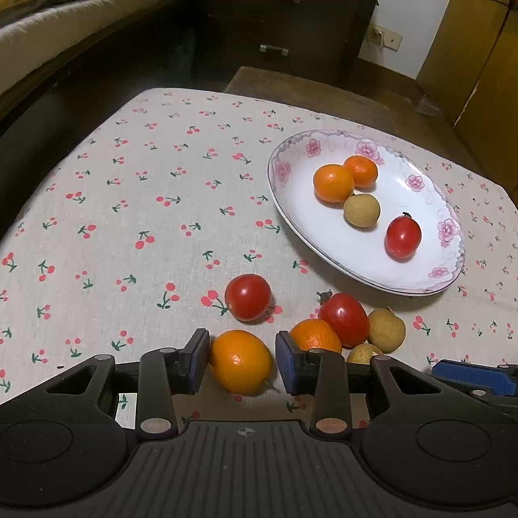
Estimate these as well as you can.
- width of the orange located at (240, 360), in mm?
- 32 mm
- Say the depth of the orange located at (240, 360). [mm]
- 137 mm
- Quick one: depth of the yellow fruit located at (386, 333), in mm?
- 176 mm
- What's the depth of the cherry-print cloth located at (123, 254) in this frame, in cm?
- 20.0 cm
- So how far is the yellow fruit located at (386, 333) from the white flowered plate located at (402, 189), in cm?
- 17.4 cm
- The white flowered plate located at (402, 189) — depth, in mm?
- 274 mm
